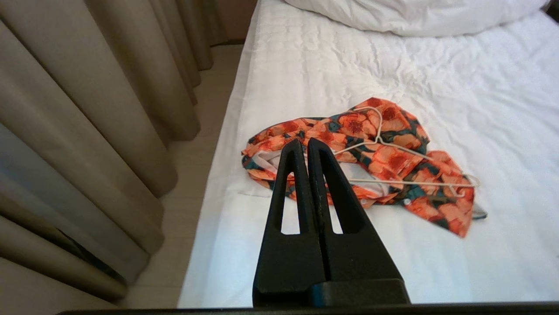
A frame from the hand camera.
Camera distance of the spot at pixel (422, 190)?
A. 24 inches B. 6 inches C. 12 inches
A. 24 inches
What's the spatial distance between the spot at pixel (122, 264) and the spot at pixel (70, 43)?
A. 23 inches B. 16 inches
A. 23 inches
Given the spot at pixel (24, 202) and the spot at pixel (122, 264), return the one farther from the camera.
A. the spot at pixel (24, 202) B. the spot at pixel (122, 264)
B. the spot at pixel (122, 264)
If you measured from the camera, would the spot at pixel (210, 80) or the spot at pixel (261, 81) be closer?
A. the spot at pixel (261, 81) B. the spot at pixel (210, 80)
A. the spot at pixel (261, 81)
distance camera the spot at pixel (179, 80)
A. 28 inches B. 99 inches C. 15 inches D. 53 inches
D. 53 inches
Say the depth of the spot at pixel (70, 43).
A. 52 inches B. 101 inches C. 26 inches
C. 26 inches
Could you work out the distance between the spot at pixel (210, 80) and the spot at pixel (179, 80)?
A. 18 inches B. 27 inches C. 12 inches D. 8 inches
B. 27 inches
